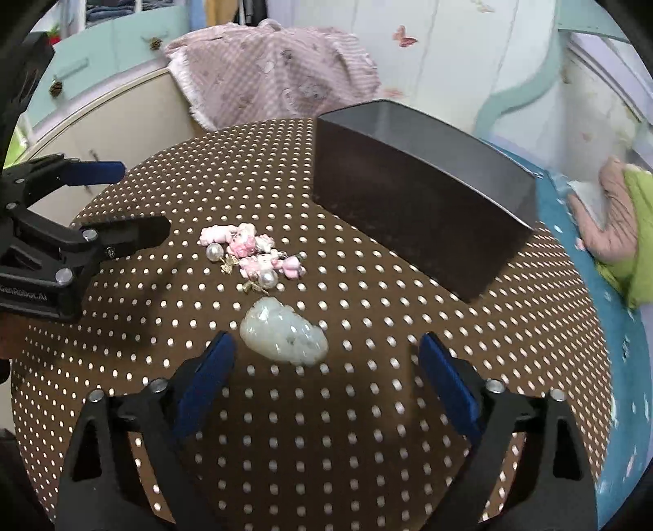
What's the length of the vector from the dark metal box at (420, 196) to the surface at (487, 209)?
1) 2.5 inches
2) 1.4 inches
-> 2)
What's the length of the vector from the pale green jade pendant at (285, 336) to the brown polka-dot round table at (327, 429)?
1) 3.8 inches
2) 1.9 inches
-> 2)
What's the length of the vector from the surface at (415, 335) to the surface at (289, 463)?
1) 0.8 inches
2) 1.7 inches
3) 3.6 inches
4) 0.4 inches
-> 3)
